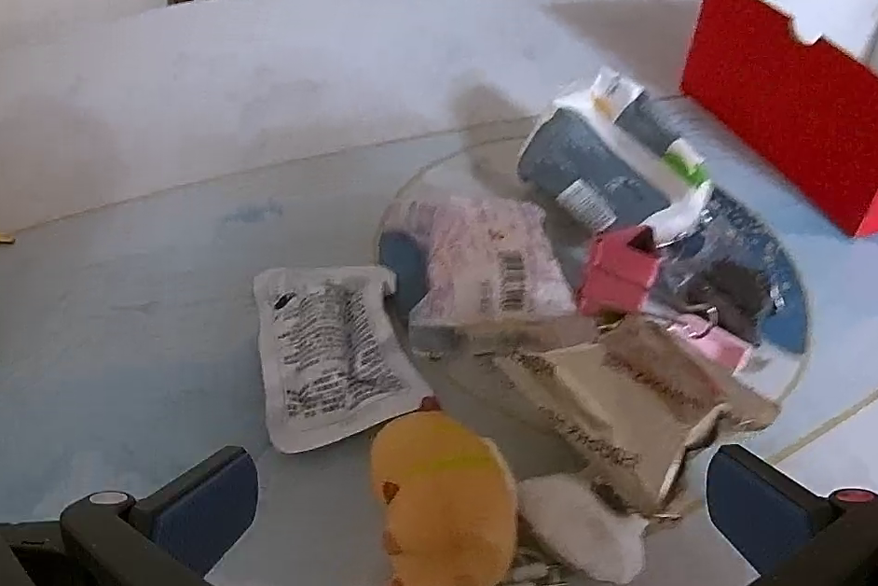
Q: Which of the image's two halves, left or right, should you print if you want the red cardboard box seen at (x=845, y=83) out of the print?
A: Left.
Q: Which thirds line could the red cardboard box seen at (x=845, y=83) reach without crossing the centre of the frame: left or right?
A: Right.
